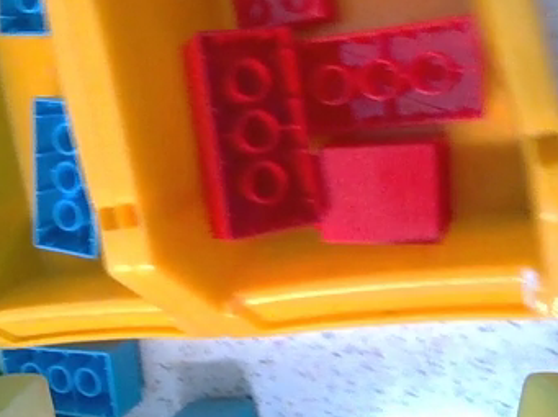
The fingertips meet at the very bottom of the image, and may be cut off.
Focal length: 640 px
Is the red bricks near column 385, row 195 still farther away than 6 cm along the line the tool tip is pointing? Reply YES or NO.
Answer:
YES
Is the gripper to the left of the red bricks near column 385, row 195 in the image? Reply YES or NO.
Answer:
YES
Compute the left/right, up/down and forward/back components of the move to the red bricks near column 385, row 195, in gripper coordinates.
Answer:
right by 3.3 cm, down by 2.4 cm and forward by 10.7 cm
